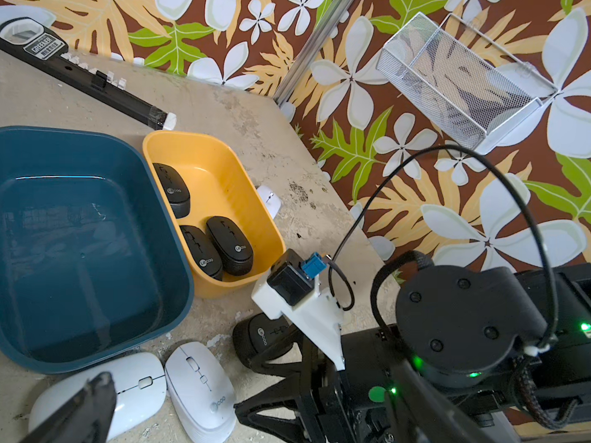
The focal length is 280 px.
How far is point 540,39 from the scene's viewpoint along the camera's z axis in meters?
0.586

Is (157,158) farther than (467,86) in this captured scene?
No

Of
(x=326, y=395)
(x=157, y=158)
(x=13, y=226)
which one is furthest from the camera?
(x=157, y=158)

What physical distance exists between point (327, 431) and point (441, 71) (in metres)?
0.724

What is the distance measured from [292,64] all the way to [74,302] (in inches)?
33.08

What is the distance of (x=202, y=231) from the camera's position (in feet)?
1.321

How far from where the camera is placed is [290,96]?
94.9 centimetres

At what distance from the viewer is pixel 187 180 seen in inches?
18.15

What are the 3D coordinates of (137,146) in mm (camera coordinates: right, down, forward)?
(-260, -116, 437)

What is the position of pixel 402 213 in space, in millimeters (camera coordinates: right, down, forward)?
(271, -19, 778)

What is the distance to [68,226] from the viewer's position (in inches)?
11.77

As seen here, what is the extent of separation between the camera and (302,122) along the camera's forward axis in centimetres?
93.5

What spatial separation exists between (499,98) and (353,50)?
14.43 inches

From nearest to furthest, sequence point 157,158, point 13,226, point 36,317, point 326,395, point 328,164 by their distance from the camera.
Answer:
point 326,395
point 36,317
point 13,226
point 157,158
point 328,164

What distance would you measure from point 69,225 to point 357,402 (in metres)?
0.345

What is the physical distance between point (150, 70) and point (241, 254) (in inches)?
17.43

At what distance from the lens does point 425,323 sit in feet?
0.586

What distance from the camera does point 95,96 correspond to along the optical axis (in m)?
0.432

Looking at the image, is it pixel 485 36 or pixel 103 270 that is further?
pixel 485 36

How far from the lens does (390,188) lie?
0.789 m

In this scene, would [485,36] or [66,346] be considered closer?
[66,346]

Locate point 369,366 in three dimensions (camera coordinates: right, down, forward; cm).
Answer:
(5.8, 10.9, 23.5)

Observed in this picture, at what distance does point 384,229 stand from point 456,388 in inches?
25.79
